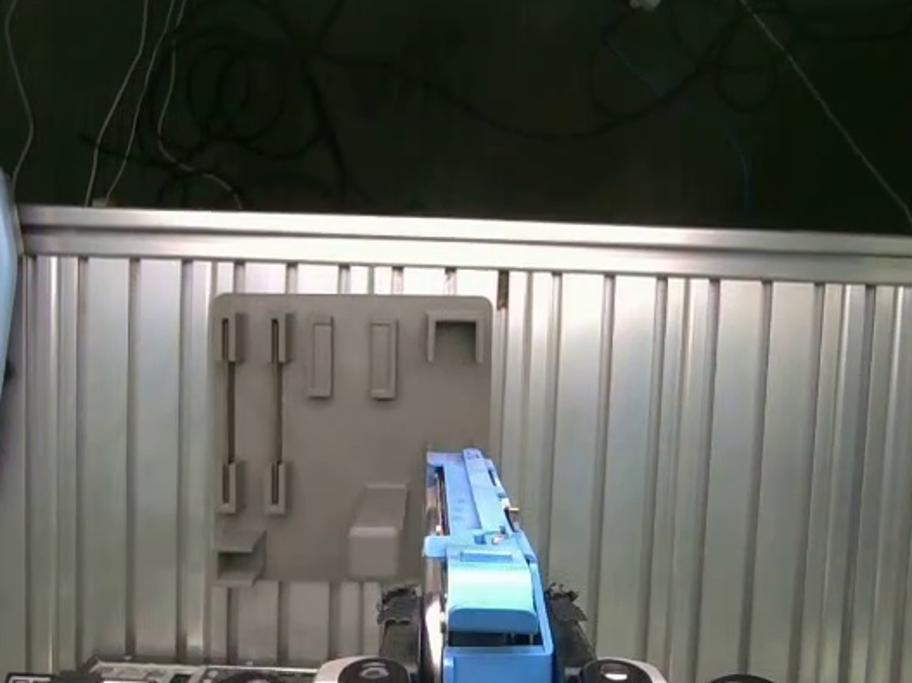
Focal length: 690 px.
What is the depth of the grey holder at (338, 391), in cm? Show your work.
Physical size: about 20.0 cm
Edge pixels: (217, 439), (487, 439)
Apparent size = 487 - 217 = 270 px
Depth = focal length * physical size / apparent size = 690 * 20.0 / 270 = 51.1 cm
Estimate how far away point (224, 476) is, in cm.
49.5
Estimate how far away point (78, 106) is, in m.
1.35
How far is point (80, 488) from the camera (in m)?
0.53
